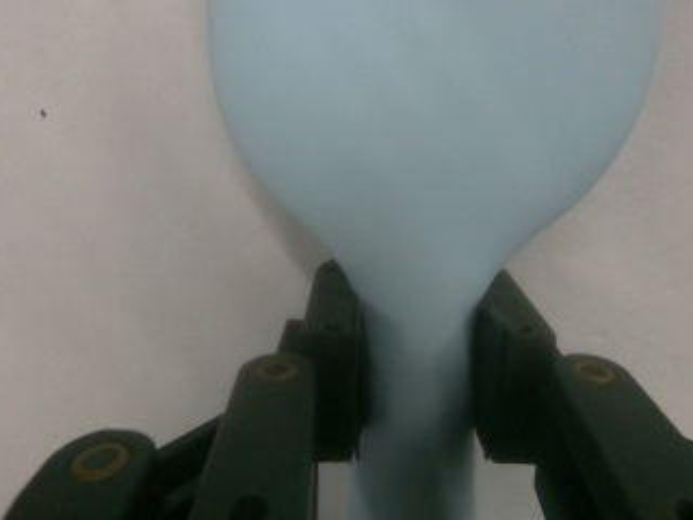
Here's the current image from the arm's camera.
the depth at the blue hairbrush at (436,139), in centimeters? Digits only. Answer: 7
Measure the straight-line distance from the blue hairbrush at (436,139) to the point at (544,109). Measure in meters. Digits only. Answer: 0.02
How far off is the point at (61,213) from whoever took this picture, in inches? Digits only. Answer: 5
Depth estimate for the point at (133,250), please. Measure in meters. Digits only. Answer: 0.12
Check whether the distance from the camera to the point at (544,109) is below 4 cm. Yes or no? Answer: No.
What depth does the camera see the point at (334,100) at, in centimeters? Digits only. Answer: 7
